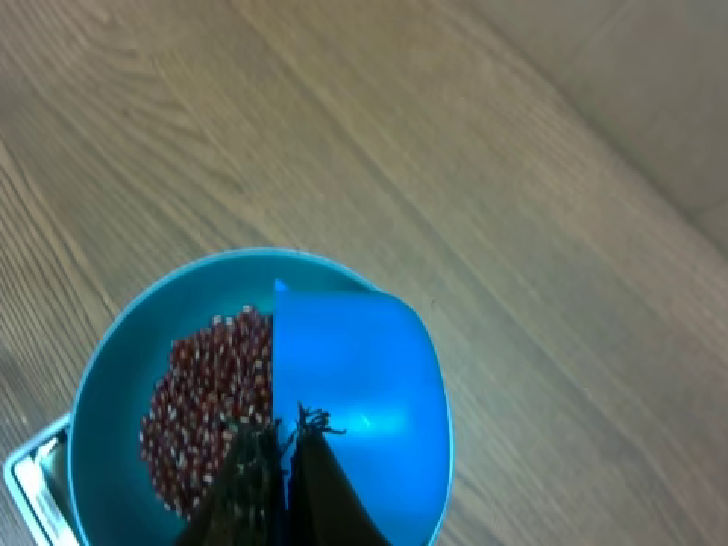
Q1. How far forward of the tool tip is the bowl seen at (225, 282), along the tool axis?
[A] 9.6 inches
[B] 6.1 inches
A1. B

Q2. Are you pointing at the bowl seen at (225, 282) closely enough that the miss is under 0.85 inches?
[A] Yes
[B] No
A2. B

